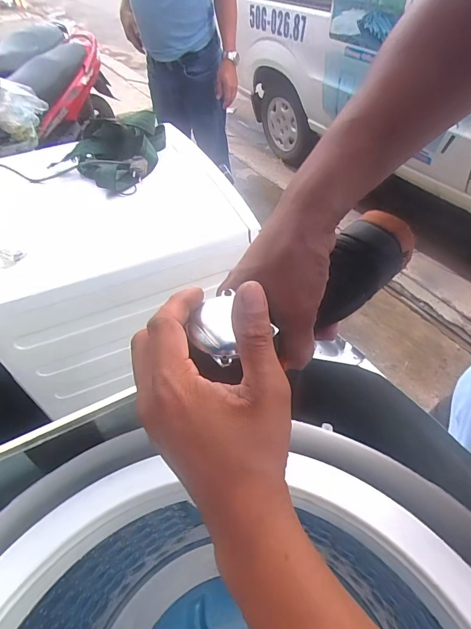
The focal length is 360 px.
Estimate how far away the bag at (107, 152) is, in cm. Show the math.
Opposite edges: (152, 110), (97, 186)
Actual span: about 21.8 cm
Span in pixels = sqrt((152 - 97)^2 + (186 - 110)^2) = 94 px
Distance = focal length * actual span / span in pixels = 360 * 21.8 / 94 = 83.5 cm
